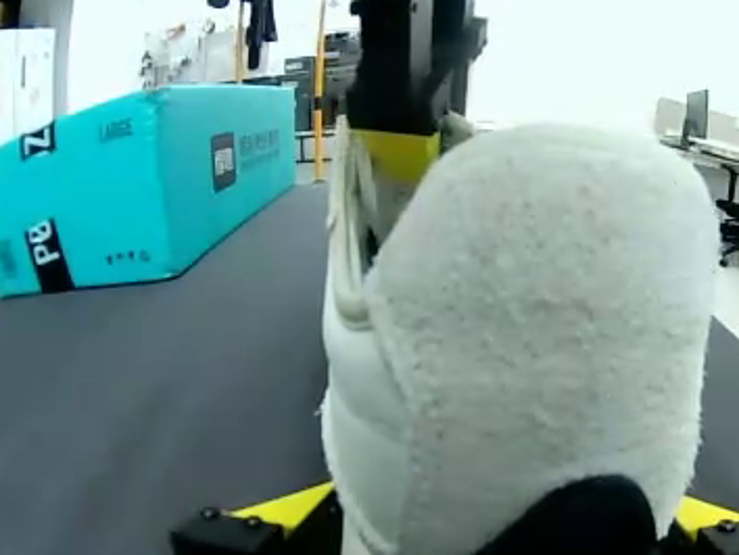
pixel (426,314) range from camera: 0.059 m
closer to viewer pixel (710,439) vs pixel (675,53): Pixel (710,439)
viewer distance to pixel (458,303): 0.057 m
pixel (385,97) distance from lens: 0.128 m
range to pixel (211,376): 0.213 m
